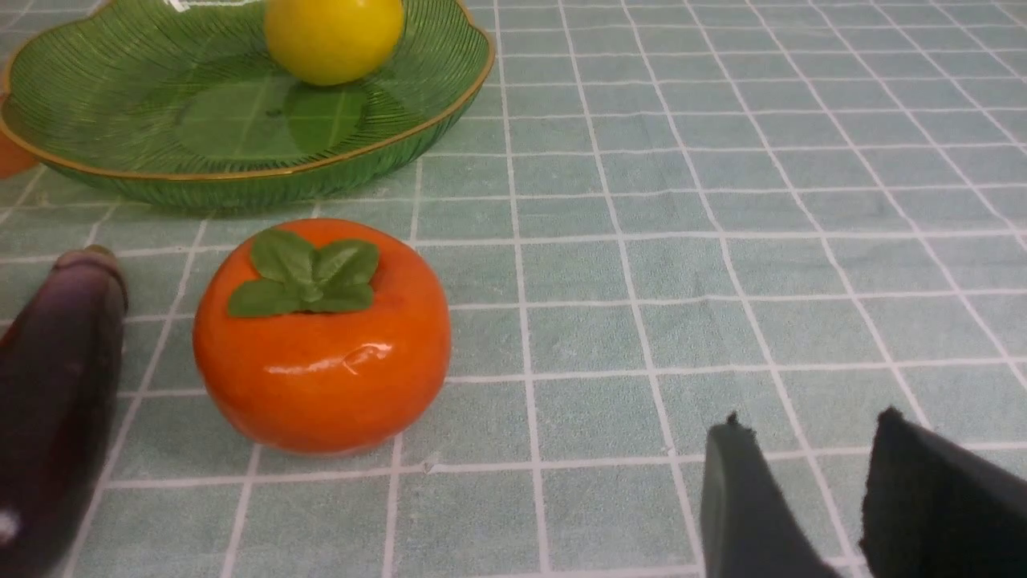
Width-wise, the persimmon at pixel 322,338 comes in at 8 centimeters.
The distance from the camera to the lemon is 42 centimeters.
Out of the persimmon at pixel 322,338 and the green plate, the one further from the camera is the green plate.
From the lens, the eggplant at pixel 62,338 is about 25 centimeters away.
